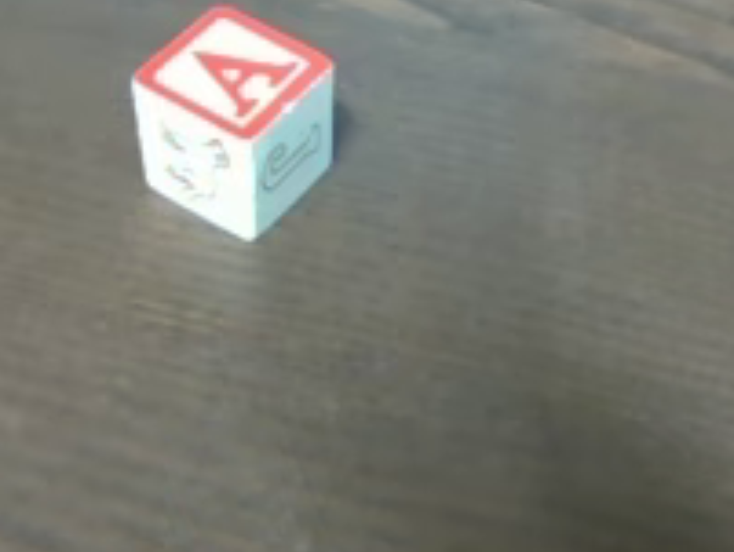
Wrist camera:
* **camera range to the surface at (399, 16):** 30.0 cm
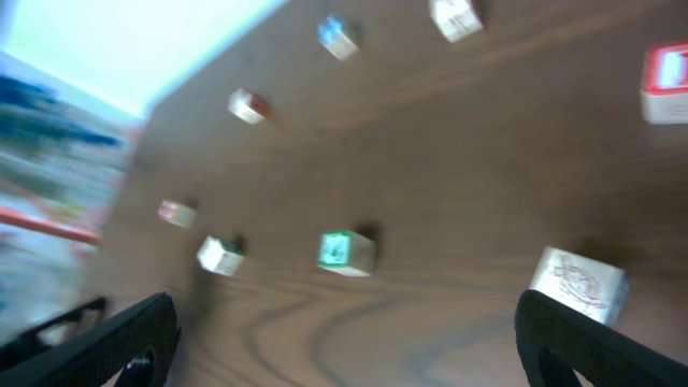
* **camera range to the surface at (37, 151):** 96.6 cm
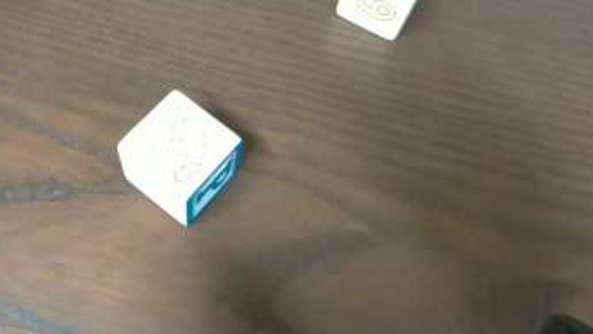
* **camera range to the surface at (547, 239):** 22.7 cm
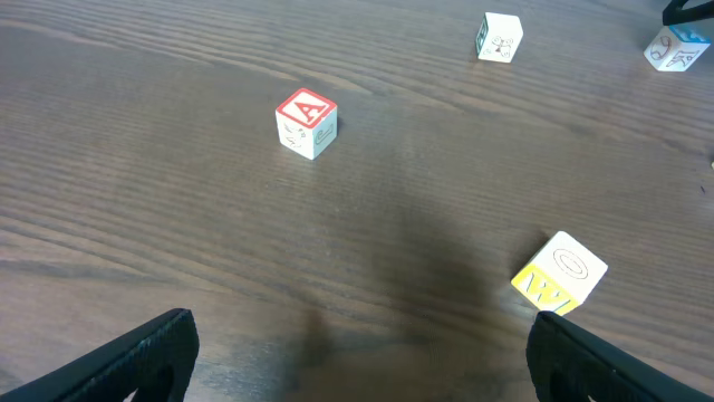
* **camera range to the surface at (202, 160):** 24.3 cm
